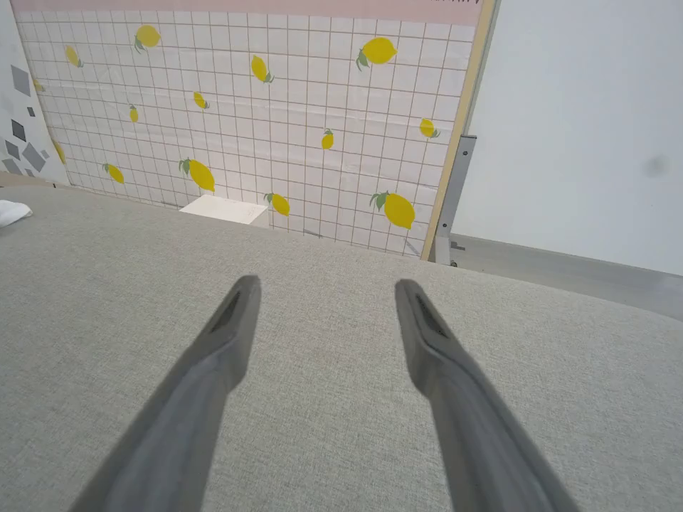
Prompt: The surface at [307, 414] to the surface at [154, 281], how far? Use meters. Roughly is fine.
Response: approximately 0.21 meters

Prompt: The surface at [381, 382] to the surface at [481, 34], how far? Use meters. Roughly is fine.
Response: approximately 0.72 meters

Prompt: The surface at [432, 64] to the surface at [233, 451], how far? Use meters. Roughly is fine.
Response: approximately 0.79 meters

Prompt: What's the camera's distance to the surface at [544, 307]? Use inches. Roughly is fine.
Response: approximately 15 inches

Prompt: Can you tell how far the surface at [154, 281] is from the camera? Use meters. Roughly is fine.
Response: approximately 0.34 meters

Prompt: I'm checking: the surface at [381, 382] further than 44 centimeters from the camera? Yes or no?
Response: no

